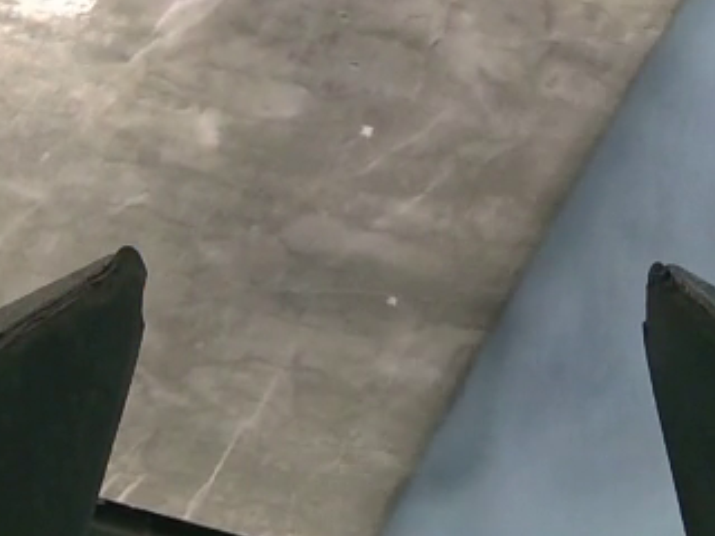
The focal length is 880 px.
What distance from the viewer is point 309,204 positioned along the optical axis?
0.661 feet

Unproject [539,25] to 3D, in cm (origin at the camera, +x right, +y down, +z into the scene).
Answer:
(4.0, -5.3, 18.5)

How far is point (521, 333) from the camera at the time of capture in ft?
0.729

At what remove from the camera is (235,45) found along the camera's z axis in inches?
7.19

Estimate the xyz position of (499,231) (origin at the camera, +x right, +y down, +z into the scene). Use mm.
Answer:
(34, -9, 209)

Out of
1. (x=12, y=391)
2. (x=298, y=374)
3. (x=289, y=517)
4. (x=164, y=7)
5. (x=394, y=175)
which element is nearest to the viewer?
(x=12, y=391)

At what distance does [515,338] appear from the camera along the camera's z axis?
223 mm

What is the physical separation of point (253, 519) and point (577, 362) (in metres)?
0.096

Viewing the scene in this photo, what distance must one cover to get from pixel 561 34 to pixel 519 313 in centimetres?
7.1

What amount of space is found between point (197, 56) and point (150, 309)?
0.203 feet

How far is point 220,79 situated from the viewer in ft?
0.610

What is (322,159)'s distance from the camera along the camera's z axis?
0.644ft

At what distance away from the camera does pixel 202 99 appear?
188 millimetres

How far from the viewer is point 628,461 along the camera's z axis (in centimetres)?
23.8

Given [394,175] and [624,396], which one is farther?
[624,396]

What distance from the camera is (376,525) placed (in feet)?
0.816

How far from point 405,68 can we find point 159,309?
0.265 feet

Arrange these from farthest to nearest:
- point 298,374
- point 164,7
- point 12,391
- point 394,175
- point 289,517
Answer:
point 289,517 → point 298,374 → point 394,175 → point 164,7 → point 12,391

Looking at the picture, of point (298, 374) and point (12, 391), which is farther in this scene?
point (298, 374)

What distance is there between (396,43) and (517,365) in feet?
0.296

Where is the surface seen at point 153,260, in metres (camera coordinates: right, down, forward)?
(-0.046, -0.002, 0.205)

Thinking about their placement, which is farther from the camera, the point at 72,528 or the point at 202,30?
the point at 202,30
